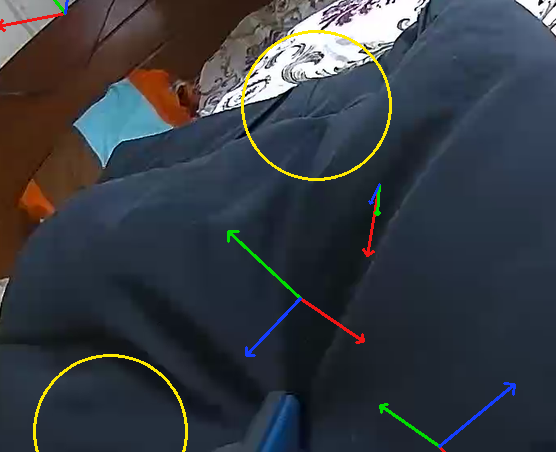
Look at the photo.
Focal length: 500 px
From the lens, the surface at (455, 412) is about 78 millimeters away.
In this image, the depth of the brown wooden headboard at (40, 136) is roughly 1205 millimeters.
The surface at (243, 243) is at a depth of 140 millimeters.
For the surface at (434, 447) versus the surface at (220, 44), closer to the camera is the surface at (434, 447).
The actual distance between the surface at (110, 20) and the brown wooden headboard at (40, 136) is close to 390 millimeters.
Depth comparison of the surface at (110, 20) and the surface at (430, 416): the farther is the surface at (110, 20).
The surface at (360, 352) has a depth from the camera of 95 millimeters.
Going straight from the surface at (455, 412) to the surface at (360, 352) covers 24 millimeters.
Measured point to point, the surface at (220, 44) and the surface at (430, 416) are 1532 millimeters apart.
